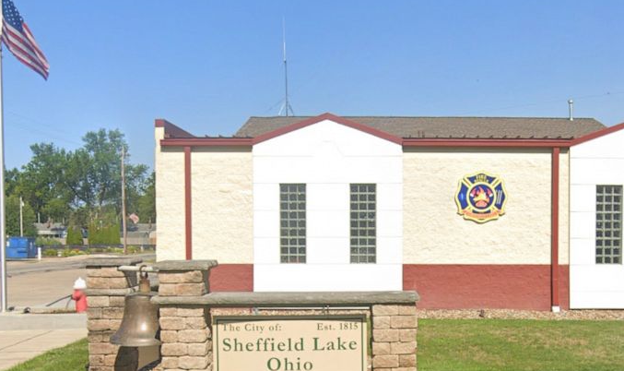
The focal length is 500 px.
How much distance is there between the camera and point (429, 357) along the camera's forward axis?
9525 millimetres

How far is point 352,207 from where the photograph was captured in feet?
52.0

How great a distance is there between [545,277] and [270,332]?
1204 cm

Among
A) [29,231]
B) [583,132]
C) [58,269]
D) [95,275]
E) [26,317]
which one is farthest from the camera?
[29,231]

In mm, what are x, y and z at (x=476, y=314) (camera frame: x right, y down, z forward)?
(4936, 3871, 14943)

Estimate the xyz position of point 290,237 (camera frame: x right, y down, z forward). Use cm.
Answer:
(-66, 165, 1581)

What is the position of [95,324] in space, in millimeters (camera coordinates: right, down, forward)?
(-3342, 2145, 7706)

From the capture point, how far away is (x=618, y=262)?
1565 centimetres

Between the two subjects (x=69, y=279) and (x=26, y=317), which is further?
(x=69, y=279)

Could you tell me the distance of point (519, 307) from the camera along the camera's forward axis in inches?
617

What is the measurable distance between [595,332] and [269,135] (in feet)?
34.3

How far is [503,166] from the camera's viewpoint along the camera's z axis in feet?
52.6

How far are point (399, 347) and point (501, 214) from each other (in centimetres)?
1061

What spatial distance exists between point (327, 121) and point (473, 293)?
7.11 metres

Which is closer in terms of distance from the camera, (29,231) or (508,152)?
(508,152)

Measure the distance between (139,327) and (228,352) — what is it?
1213mm

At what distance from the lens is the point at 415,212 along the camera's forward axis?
52.4ft

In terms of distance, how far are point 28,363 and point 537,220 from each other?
14.2 m

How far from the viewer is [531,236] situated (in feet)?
51.9

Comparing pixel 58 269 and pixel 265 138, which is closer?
pixel 265 138

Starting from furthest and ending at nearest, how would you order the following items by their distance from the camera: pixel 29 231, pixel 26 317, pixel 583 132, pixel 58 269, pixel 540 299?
pixel 29 231 → pixel 58 269 → pixel 583 132 → pixel 540 299 → pixel 26 317

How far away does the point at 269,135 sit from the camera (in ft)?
52.2

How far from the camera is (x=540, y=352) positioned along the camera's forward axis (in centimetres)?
1001
